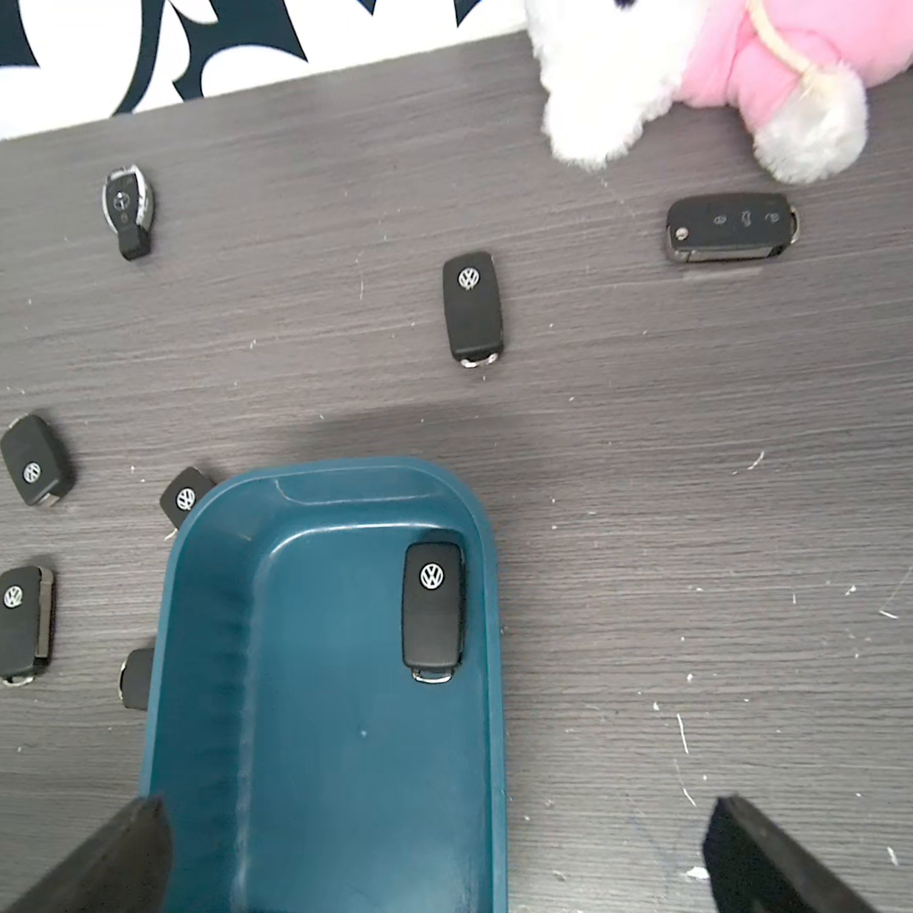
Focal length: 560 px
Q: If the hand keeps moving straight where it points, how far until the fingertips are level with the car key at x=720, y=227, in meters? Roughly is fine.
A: The car key at x=720, y=227: 0.29 m.
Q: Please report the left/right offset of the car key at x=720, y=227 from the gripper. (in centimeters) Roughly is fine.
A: Something like 15 cm right.
